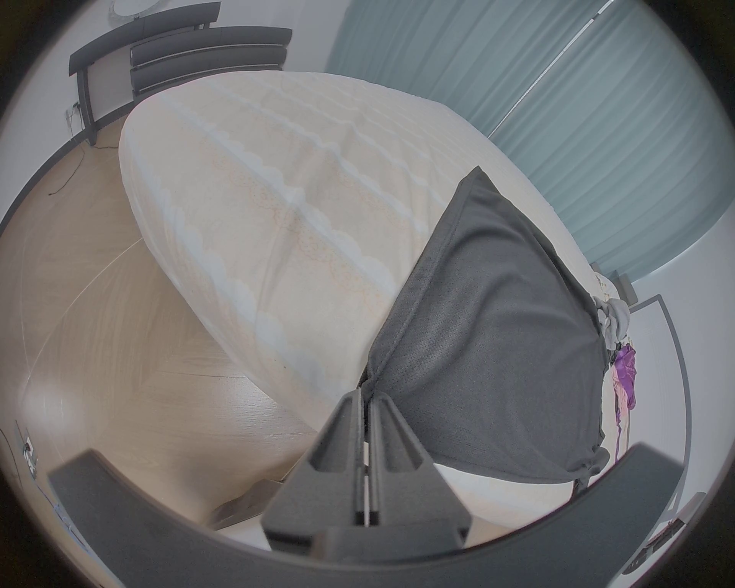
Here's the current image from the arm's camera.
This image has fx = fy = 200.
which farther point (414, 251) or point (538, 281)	point (538, 281)
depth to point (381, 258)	14.3 centimetres
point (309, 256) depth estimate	12.2 centimetres
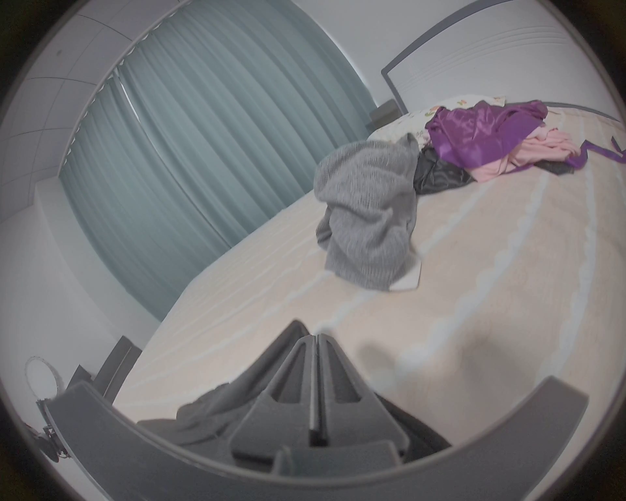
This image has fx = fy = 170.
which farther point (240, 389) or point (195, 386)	point (195, 386)
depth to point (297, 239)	41.2 centimetres
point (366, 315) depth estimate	14.4 centimetres
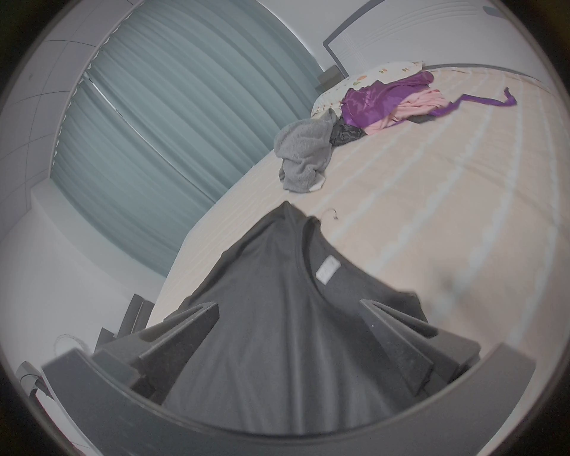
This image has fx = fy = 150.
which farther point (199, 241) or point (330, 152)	point (199, 241)
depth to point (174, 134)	110.3 centimetres
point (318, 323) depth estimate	14.5 centimetres
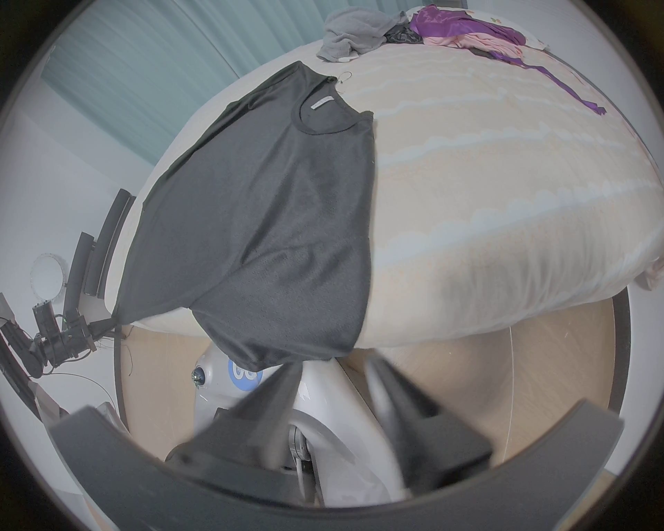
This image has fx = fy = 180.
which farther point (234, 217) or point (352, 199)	point (234, 217)
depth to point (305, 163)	15.0 centimetres
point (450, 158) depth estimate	10.9 centimetres
